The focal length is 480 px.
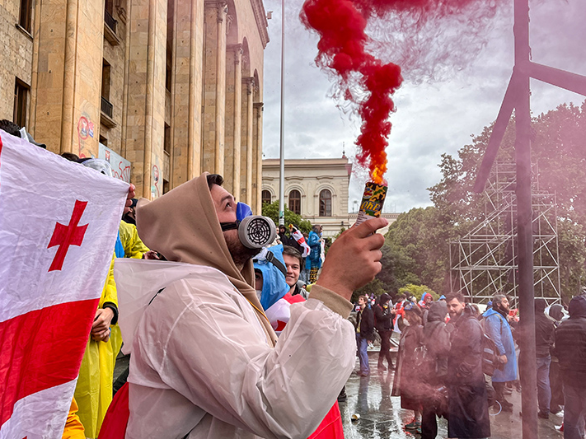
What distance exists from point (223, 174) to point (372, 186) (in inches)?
840

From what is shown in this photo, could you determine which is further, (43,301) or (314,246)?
(314,246)

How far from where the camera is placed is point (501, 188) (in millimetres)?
2278

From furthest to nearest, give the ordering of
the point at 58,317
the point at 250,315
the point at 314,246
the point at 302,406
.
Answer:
the point at 314,246
the point at 58,317
the point at 250,315
the point at 302,406

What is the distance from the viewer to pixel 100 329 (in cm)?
266

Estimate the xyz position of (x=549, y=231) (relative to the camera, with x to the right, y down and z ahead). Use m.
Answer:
(1.37, 0.06, 2.58)

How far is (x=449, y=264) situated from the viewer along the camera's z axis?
3497 mm

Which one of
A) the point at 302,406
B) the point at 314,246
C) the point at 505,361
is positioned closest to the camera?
the point at 302,406

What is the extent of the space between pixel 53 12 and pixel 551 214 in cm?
925

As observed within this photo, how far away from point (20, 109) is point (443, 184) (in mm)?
8647

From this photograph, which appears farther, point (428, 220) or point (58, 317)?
point (428, 220)

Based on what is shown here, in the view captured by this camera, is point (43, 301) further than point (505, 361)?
No

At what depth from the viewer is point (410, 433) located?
5857mm

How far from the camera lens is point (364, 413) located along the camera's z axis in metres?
7.02

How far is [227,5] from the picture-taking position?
20.9m

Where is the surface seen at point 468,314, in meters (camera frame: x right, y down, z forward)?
(1.83, 0.99, 5.01)

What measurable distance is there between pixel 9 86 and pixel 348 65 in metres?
8.68

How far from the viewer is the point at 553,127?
7.63 ft

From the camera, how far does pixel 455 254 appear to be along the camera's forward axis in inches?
129

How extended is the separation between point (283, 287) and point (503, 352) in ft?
9.85

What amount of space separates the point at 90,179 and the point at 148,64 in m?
12.1

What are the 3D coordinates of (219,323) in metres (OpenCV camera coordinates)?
(-0.20, 0.28, 1.32)

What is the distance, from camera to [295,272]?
17.8 ft
